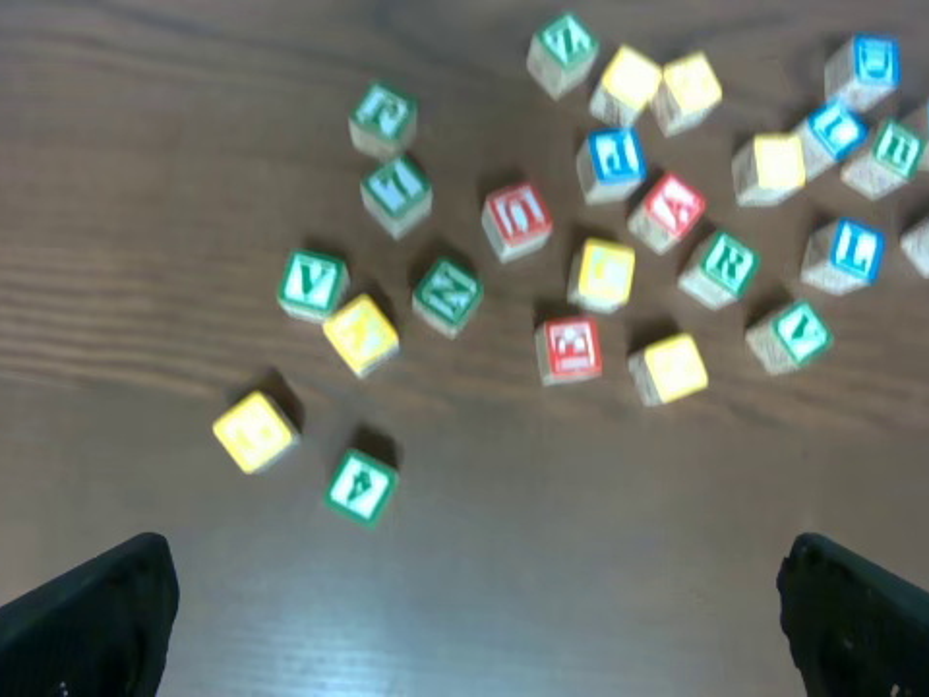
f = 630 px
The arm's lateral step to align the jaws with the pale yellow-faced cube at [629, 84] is 9.4 centimetres right.
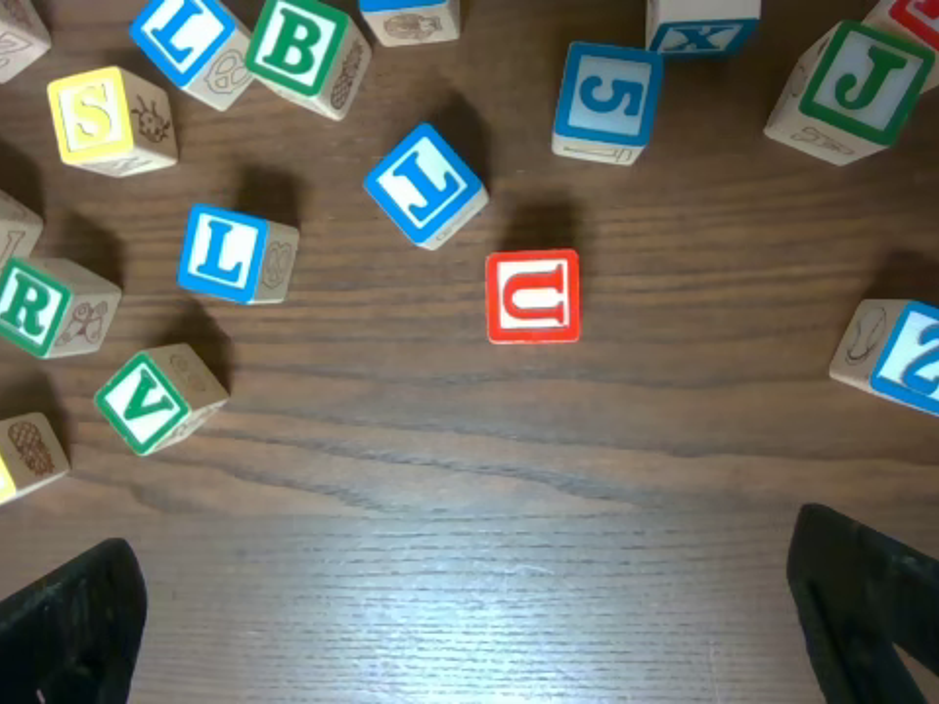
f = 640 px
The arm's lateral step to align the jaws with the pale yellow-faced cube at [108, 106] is 12.2 centimetres left.
